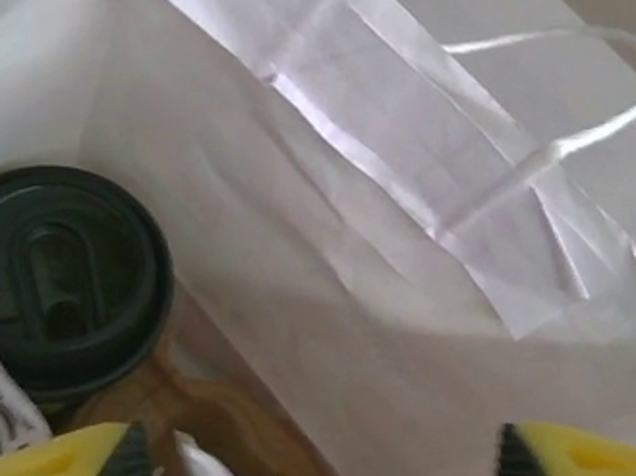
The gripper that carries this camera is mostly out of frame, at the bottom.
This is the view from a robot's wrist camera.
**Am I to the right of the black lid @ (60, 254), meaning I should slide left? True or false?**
True

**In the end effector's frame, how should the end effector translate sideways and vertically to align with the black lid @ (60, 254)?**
Shift 9 cm to the left and 7 cm down.

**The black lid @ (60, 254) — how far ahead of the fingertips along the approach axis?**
Looks like 16 cm.

